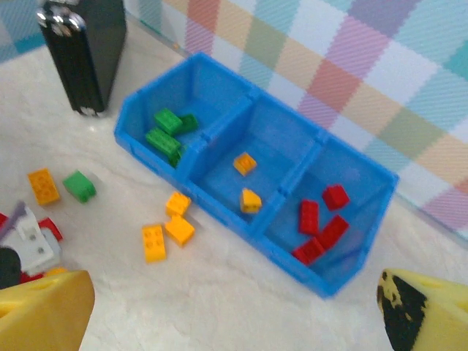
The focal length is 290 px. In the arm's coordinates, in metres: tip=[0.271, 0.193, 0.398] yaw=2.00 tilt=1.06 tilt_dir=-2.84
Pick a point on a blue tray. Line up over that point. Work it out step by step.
Blue tray: pixel (301, 159)
Where the gripper would land: (176, 349)
Offset right in the image ~ 0.176 m
Offset up in the image ~ 0.270 m
Image right, in the arm's axes = (cos(yaw), sin(yaw)) = (cos(2.00), sin(2.00)) = (-0.416, 0.909)
Image up, in the arm's axes = (-sin(yaw), cos(yaw)) = (-0.909, -0.416)
Move = offset right * image right + offset up * image up = 0.176 * (-0.416, 0.909) + 0.270 * (-0.909, -0.416) = (-0.319, 0.048) m
Goal = tip + move = (0.271, 0.193) + (-0.319, 0.048) = (-0.048, 0.241) m
Length of the move = sqrt((-0.319)**2 + 0.048**2) = 0.323 m
Lined up already (within 0.02 m)? 0.323 >= 0.02, so no
